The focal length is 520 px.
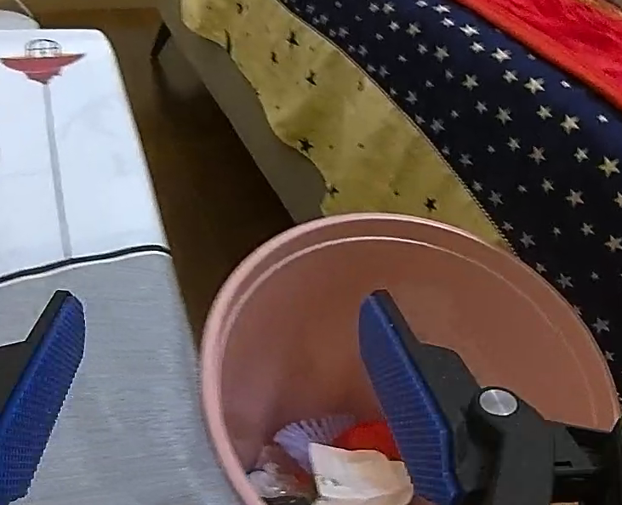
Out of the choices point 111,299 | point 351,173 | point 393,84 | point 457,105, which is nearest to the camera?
point 111,299

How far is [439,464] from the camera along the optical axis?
0.246 feet

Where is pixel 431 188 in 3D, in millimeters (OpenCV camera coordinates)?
(97, -49, 412)

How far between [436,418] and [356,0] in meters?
0.46

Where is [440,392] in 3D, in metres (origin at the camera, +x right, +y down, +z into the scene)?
(0.023, 0.024, 0.087)

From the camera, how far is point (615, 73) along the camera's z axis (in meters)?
0.31

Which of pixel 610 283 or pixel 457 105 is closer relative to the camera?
pixel 610 283

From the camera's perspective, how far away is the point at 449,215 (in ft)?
1.31

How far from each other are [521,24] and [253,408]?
14.33 inches

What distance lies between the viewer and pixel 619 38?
14.33 inches

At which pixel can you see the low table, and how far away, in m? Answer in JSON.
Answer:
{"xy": [124, 461], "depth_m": 0.188}

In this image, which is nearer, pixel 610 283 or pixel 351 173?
pixel 610 283

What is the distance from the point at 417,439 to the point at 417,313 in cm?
30.7

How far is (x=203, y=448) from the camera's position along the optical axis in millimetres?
201

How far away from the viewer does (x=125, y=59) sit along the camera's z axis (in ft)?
3.88

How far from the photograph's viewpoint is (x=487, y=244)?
1.148 ft

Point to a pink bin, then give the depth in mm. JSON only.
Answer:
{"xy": [309, 234], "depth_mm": 322}

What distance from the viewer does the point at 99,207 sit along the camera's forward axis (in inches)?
11.29

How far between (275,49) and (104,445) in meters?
0.53
